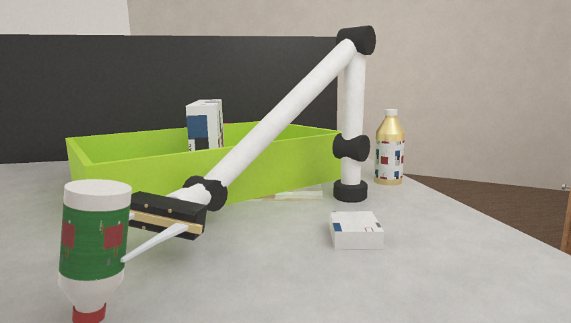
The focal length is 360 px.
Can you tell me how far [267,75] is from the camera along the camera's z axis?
1.398 meters

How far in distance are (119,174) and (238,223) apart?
8.71 inches

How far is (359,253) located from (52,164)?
108.0 centimetres

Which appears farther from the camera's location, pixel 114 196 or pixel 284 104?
pixel 284 104

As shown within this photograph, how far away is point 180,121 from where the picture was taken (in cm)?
137.2

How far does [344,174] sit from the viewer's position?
0.750 m

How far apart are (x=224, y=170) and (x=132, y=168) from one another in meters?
0.161

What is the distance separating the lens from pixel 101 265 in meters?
0.334

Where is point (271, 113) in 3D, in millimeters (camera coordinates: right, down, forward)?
(-25, -89, 655)

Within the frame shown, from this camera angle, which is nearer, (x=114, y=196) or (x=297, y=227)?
(x=114, y=196)

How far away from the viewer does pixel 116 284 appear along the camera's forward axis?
1.155 ft

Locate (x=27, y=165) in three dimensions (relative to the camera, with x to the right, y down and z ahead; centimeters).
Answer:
(-83.4, 1.2, 115.3)

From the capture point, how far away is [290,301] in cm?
41.2

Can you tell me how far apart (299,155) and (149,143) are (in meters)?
0.454

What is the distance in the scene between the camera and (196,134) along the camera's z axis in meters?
0.740

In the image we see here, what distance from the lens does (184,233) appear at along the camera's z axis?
0.470m

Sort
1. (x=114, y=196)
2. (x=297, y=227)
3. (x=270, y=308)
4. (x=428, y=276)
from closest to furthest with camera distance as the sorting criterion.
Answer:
(x=114, y=196) → (x=270, y=308) → (x=428, y=276) → (x=297, y=227)

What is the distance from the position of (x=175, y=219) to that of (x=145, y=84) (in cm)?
99.6

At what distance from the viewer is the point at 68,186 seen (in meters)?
0.330

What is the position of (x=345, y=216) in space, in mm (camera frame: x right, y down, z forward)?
(100, 91, 588)

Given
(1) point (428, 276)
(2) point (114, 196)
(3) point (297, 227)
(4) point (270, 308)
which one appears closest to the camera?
(2) point (114, 196)

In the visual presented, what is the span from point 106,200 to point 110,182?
0.151 feet

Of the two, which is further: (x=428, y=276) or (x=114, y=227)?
(x=428, y=276)
